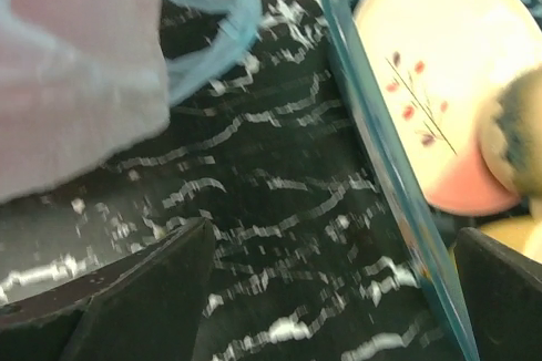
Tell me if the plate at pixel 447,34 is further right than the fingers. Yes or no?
yes
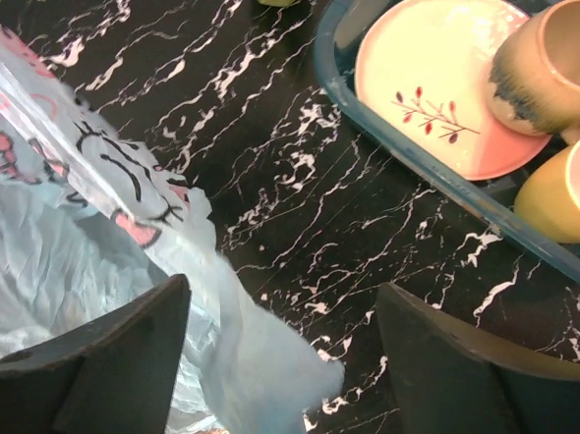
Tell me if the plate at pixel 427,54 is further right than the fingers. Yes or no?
yes
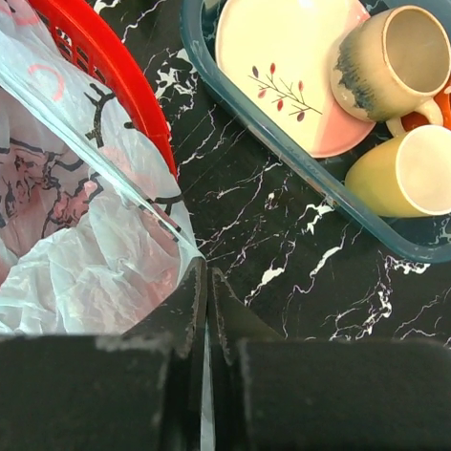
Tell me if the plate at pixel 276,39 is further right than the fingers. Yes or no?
yes
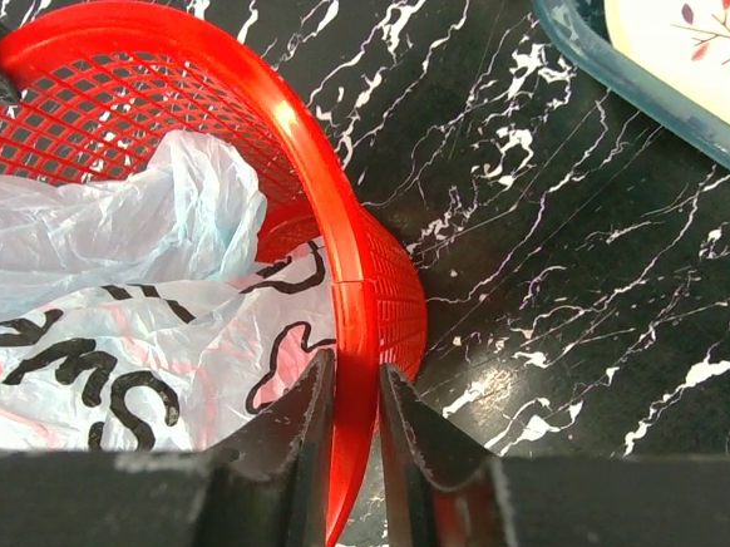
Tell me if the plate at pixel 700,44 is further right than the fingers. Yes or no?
yes
